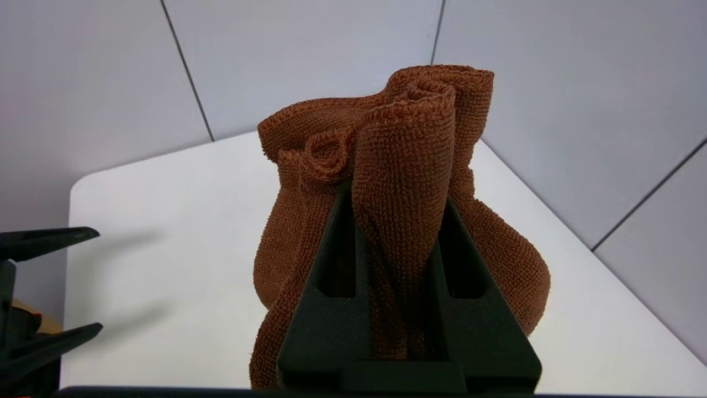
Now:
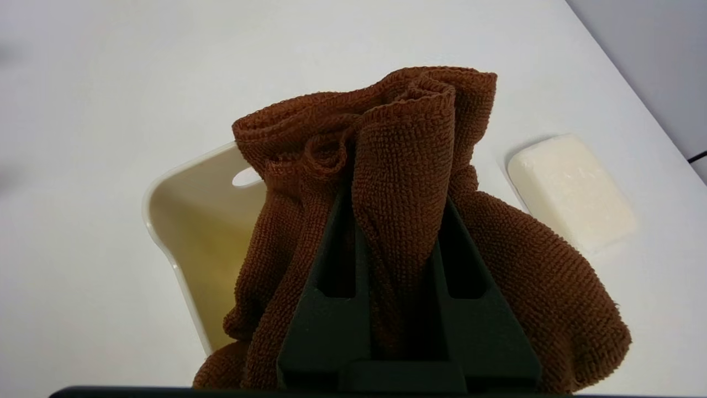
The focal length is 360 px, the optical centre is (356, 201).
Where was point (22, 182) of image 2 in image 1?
[179, 320]
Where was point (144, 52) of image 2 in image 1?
[239, 235]
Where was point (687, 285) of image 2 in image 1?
[601, 347]
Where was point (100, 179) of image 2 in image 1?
[220, 314]
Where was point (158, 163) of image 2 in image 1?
[252, 301]
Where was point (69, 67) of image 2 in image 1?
[199, 249]
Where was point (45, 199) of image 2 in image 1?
[191, 328]
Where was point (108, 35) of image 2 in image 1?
[218, 227]
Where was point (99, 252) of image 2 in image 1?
[223, 358]
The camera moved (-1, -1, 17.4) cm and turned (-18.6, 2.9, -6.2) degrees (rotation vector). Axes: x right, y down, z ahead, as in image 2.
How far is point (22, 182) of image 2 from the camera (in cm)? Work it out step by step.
In image 1: (179, 320)
Lens distortion: small
Corrected for the turn = (179, 320) rotated by (18.6, -2.9, 6.2) degrees = (159, 181)
Disparity in x = 159 - 22 = 137 px
Pixels from centre = 159 - 356 = -197 px
Depth = (focal length · move right - pixels from centre · move ahead) / disparity = (360 · (-1) - (-197) · 17.4) / 137 = (-360 - (-3427.8)) / 137 = 3067.8 / 137 = 22.4 cm
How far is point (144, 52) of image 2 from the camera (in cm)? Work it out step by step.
In image 1: (239, 235)
Lens distortion: small
Corrected for the turn = (239, 235) rotated by (18.6, -2.9, 6.2) degrees = (218, 102)
Disparity in x = 218 - 144 = 74 px
Pixels from centre = 218 - 356 = -138 px
Depth = (focal length · move right - pixels from centre · move ahead) / disparity = (360 · (-1) - (-138) · 17.4) / 74 = (-360 - (-2401.2)) / 74 = 2041.2 / 74 = 27.6 cm
